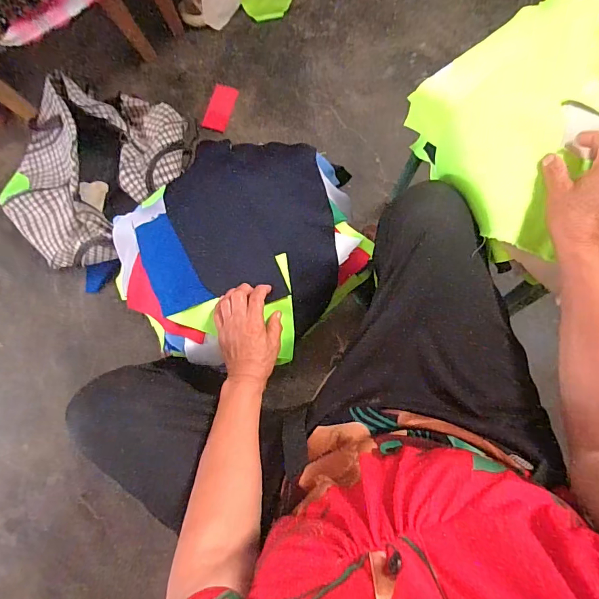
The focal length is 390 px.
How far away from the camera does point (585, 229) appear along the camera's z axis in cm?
38.1

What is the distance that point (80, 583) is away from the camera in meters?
0.877

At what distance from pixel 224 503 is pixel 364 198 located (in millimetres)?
703

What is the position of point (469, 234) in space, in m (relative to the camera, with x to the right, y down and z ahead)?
(0.197, -0.075, 0.450)

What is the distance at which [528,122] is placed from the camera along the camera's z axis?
449mm

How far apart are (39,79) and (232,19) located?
0.506 meters

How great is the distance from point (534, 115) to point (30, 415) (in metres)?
1.156

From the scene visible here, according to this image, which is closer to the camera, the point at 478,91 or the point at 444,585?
the point at 444,585

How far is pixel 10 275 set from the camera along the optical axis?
39.27 inches

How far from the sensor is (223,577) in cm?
33.9

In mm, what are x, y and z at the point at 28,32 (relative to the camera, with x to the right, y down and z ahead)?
(-556, -546, 789)

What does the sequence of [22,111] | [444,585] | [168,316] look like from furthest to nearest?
[22,111]
[168,316]
[444,585]

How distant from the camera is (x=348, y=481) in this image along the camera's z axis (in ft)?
1.170

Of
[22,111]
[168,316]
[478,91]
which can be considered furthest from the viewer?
[22,111]

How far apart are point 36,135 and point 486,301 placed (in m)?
1.098

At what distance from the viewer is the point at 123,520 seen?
89.9 centimetres

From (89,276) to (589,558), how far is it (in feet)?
3.310

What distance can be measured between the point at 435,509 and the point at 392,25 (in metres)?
1.131

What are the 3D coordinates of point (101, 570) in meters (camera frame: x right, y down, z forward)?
(-0.453, 0.617, 0.882)

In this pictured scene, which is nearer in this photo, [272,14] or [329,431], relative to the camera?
[329,431]

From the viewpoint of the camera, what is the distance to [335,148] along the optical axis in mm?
942

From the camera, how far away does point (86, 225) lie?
0.867m
